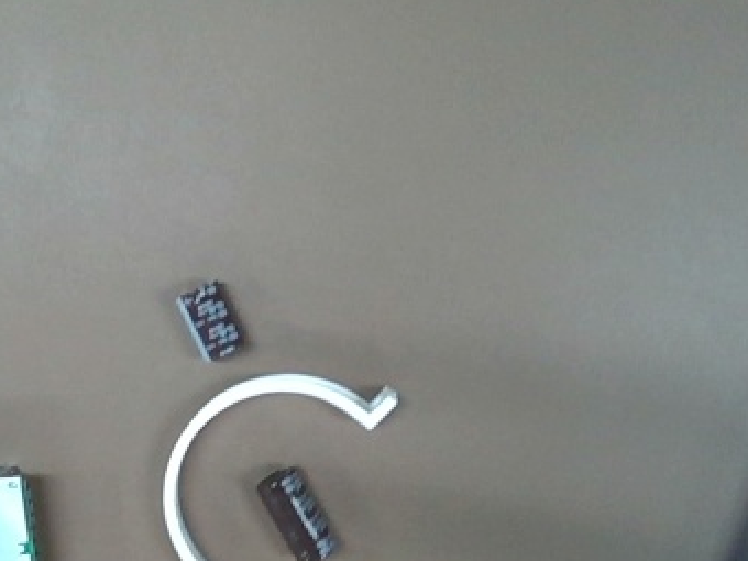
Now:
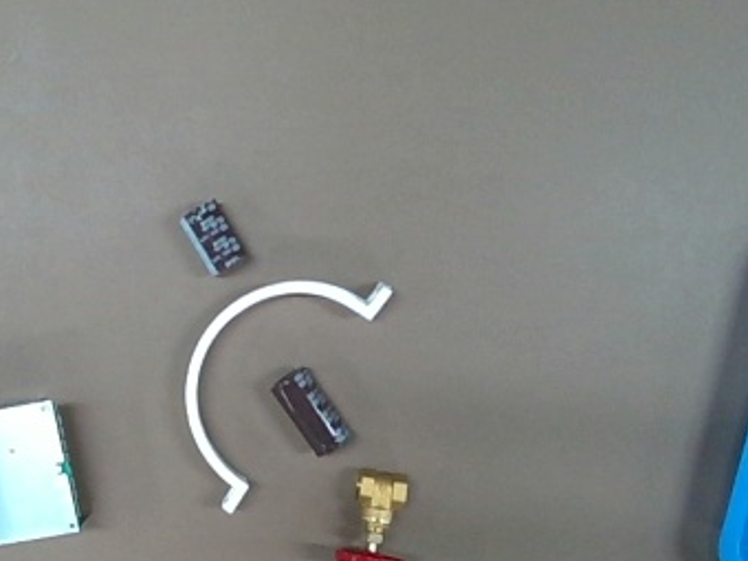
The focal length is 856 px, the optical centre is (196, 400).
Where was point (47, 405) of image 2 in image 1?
[15, 481]
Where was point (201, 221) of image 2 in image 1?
[198, 304]
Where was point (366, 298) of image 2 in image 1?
[369, 402]
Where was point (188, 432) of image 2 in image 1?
[163, 521]
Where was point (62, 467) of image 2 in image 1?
[25, 547]
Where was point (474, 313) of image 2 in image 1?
[484, 430]
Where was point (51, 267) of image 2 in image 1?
[35, 331]
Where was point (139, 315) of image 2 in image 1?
[124, 392]
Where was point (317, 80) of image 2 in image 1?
[342, 162]
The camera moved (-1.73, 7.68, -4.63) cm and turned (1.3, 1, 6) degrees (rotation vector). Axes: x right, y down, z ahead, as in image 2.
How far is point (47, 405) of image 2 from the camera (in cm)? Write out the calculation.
In image 1: (15, 481)
Lens distortion: small
Without the rotation = (15, 481) rotated by (-1.3, -1, -6) degrees = (9, 520)
Parallax in y = 520 - 405 = 115 px
Pixels from centre = 520 - 400 = 120 px
Depth = (focal length · move down - pixels from centre · move ahead) / parallax = (856 · 7.68 - 120 · (-4.63)) / 115 = (6574.08 - (-555.6)) / 115 = 7129.68 / 115 = 62.0 cm
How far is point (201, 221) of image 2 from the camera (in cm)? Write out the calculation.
In image 1: (198, 304)
Lens distortion: small
Without the rotation = (198, 304) rotated by (-1.3, -1, -6) degrees = (174, 325)
Parallax in y = 325 - 221 = 104 px
Pixels from centre = 325 - 400 = -75 px
Depth = (focal length · move down - pixels from centre · move ahead) / parallax = (856 · 7.68 - (-75) · (-4.63)) / 104 = (6574.08 - 347.25) / 104 = 6226.83 / 104 = 59.9 cm
